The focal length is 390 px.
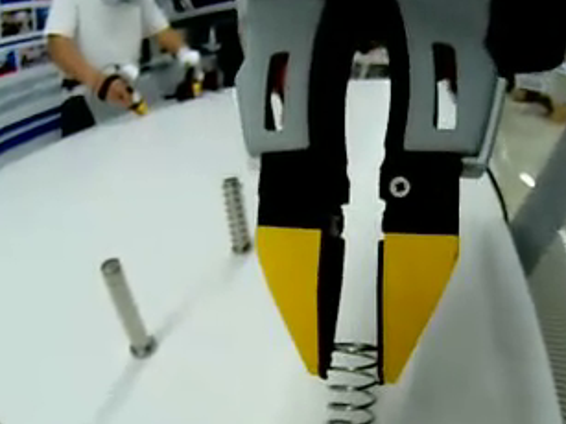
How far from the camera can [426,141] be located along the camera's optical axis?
98mm

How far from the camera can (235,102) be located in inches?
46.33

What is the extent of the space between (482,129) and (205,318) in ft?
0.627

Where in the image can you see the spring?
[351,395]

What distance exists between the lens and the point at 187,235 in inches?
13.46

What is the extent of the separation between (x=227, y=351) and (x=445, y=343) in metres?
0.118

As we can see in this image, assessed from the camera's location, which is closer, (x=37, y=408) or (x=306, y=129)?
(x=306, y=129)

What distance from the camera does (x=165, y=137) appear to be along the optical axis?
2.594 ft

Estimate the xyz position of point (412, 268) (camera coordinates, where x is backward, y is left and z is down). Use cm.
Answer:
(-9.7, -3.4, 1.4)

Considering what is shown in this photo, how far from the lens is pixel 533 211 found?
275 mm

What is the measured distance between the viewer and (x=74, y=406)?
0.557 ft

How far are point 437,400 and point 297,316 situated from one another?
0.096 metres

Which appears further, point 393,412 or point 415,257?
point 393,412

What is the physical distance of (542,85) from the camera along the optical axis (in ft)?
14.052

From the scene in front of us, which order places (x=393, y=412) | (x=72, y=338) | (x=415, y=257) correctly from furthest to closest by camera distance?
(x=72, y=338) → (x=393, y=412) → (x=415, y=257)

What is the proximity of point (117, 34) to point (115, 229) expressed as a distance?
1.252 m

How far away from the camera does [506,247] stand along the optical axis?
266mm

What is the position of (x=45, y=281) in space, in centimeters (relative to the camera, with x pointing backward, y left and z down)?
(-29.7, 21.3, 5.3)
